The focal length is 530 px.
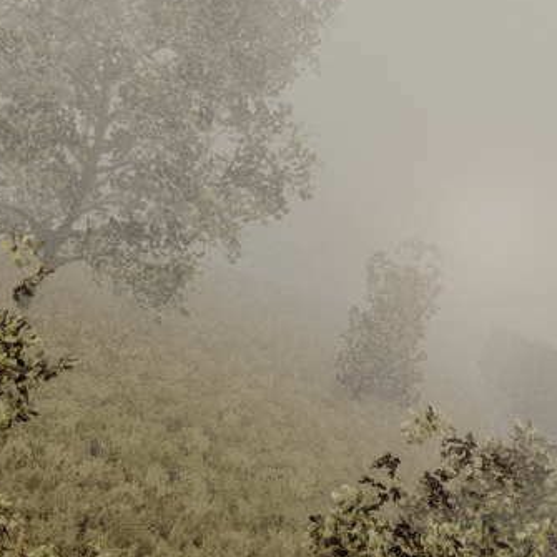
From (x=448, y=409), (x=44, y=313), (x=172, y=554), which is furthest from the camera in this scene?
(x=448, y=409)

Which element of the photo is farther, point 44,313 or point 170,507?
point 44,313

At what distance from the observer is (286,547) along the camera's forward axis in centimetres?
983

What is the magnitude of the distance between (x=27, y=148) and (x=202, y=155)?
4.24m

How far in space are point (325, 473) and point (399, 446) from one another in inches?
245

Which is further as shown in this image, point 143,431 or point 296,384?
point 296,384

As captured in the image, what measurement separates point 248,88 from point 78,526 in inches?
388

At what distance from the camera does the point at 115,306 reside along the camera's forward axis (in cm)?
2252

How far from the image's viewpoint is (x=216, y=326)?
24474 mm

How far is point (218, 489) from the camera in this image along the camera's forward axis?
37.1ft

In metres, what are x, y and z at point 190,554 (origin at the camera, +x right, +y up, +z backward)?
(-1.27, -4.08, -8.37)

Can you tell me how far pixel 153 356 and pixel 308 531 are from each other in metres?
13.9

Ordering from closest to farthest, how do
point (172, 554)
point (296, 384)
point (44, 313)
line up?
point (172, 554) → point (44, 313) → point (296, 384)

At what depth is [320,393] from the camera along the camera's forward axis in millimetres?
20991

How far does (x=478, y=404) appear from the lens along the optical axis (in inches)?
1294

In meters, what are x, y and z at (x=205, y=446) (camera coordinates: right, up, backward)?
(-1.58, -3.73, -12.43)

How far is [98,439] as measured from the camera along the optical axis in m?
11.4

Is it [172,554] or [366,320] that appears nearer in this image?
[172,554]

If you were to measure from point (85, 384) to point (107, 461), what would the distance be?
280 centimetres

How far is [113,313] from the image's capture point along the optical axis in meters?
21.2
